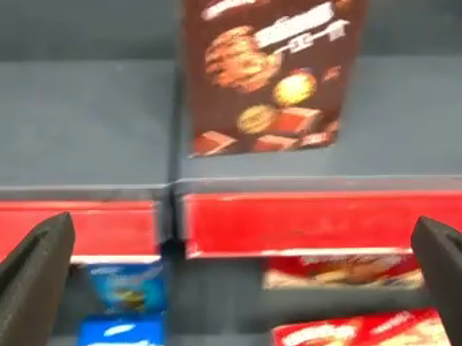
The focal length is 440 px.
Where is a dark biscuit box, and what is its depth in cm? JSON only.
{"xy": [268, 47], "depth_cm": 20.7}
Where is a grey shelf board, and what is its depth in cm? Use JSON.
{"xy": [461, 121], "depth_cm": 28.3}
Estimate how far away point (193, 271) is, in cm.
66.8
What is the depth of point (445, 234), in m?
0.11
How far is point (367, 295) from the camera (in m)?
0.64
